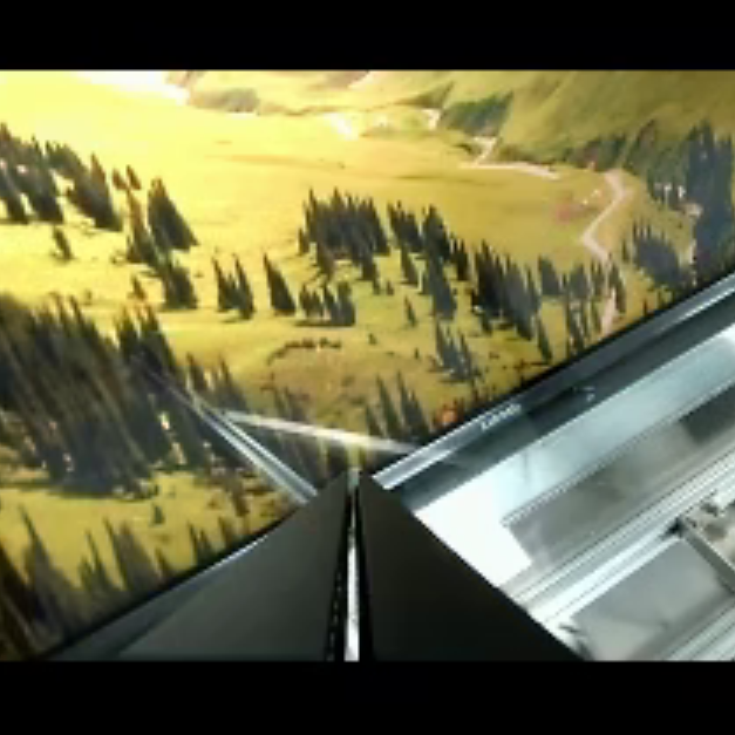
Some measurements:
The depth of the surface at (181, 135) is 37.2 centimetres.
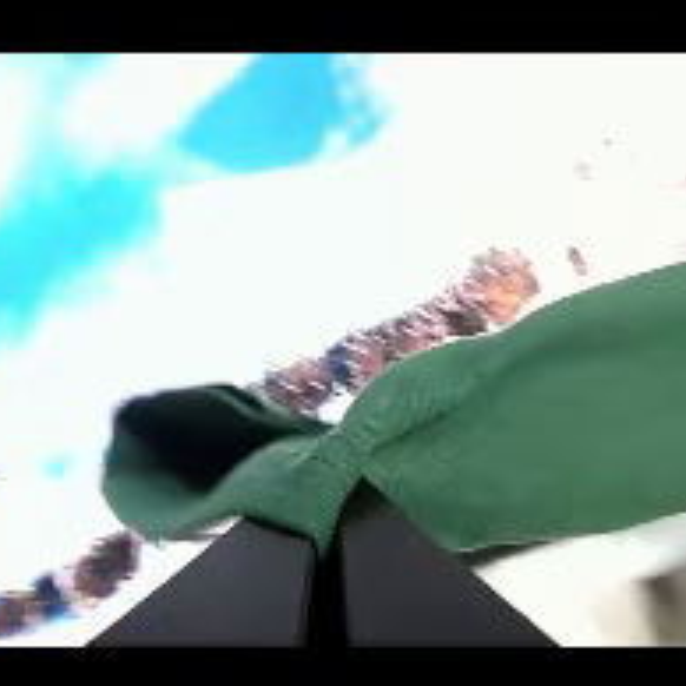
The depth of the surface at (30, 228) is 50.5 centimetres.
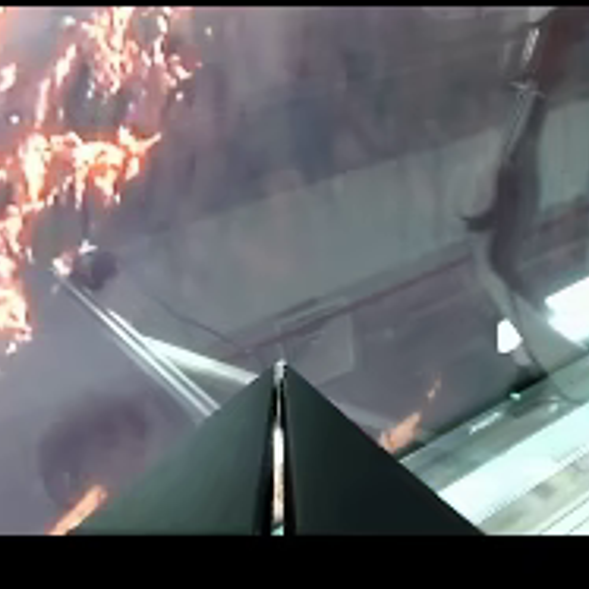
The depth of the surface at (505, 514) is 51.3 centimetres.
